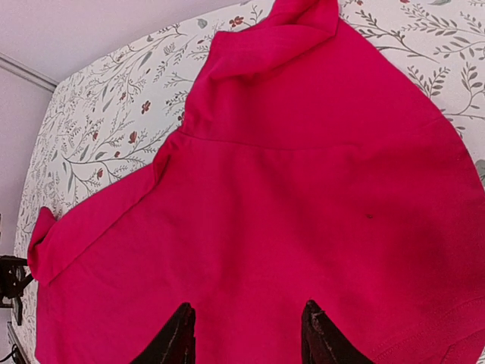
(1) I need to point straight at the red cloth located at <305, 182>. How much left/right, how much up/down?
[a] right by 1.6 inches, up by 0.5 inches [b] left by 1.6 inches, up by 0.5 inches
Solution: a
(2) What left-right and up-down translation of the end effector aligns it with the floral cloth located at <111, 114>, leaving depth alone?
[a] left by 7.4 inches, down by 1.3 inches [b] right by 7.4 inches, down by 1.3 inches [c] right by 7.4 inches, up by 1.3 inches [d] left by 7.4 inches, up by 1.3 inches
Solution: d
(3) how far in front of the tool tip is the floral cloth located at <111, 114>, along the approach
[a] 10.8 inches [b] 5.7 inches
Solution: a
